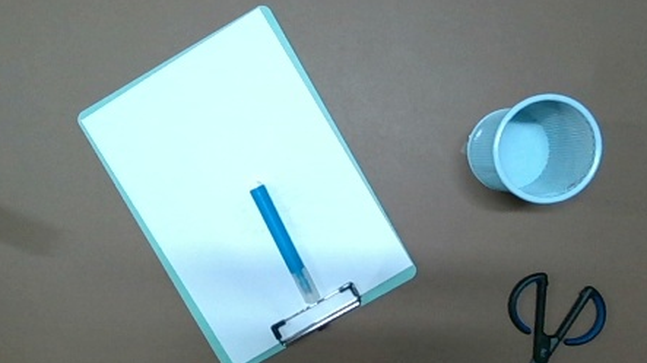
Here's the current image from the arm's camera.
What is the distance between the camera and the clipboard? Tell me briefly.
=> 0.566 meters or so.
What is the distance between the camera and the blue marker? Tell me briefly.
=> 0.558 meters or so.
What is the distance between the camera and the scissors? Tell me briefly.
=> 0.569 meters or so.
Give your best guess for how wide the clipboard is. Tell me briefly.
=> Something like 0.222 meters.
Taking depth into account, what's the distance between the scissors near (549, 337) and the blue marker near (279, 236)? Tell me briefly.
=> Looks like 0.291 meters.
